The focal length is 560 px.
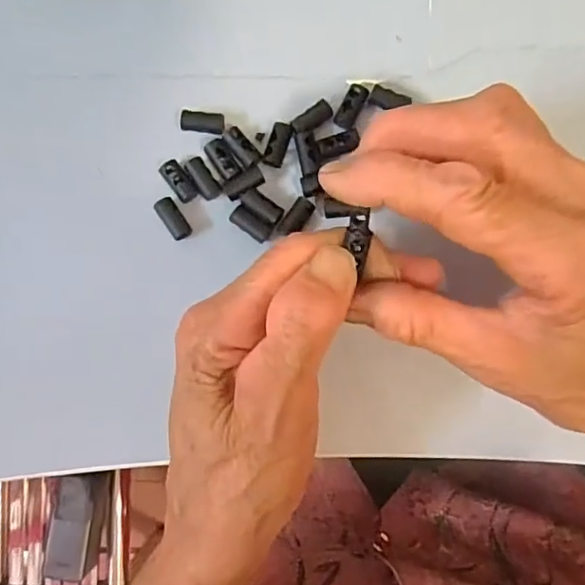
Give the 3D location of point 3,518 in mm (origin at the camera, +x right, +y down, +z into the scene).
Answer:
(-395, 309, 759)

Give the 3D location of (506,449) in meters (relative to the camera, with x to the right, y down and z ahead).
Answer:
(0.094, 0.069, 0.244)

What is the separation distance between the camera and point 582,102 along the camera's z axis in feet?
0.817

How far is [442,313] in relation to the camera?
7.16 inches

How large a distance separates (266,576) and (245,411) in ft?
0.713

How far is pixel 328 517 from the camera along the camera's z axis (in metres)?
0.365

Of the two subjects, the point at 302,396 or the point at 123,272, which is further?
the point at 123,272

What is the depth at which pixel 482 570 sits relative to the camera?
1.119 feet

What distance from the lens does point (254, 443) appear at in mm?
168

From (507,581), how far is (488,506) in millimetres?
46

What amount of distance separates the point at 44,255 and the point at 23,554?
1.640ft

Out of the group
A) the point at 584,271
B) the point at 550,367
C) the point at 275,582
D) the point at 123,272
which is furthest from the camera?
the point at 123,272

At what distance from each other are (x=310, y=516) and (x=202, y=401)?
0.223m

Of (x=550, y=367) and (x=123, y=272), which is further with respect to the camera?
(x=123, y=272)

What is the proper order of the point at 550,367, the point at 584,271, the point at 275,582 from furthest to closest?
the point at 275,582 > the point at 550,367 > the point at 584,271

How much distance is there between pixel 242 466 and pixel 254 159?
0.130 metres

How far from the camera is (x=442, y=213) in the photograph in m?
0.158

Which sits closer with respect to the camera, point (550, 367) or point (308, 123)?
point (550, 367)

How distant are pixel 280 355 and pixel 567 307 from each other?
0.084 meters

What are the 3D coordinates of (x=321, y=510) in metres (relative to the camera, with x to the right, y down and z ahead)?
(0.019, 0.144, 0.368)

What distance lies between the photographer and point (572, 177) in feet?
0.534

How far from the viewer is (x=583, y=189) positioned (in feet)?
0.532

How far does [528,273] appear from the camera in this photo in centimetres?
15.9
